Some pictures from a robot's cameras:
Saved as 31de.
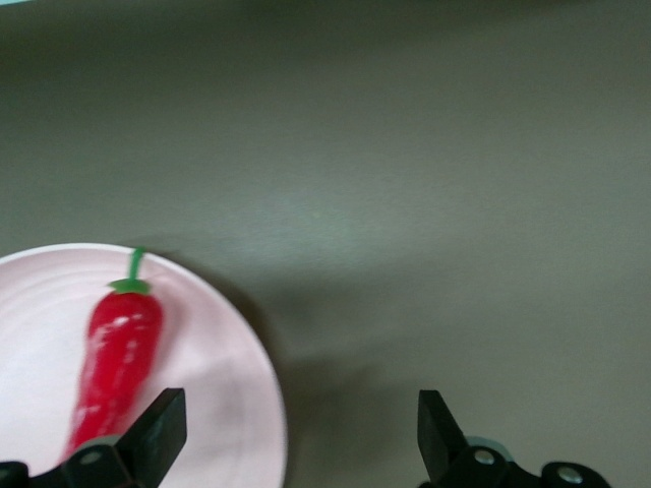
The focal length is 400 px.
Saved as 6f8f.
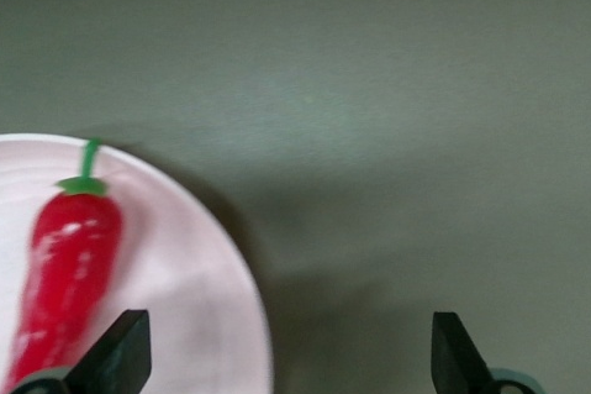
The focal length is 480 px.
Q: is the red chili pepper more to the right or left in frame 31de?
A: Left.
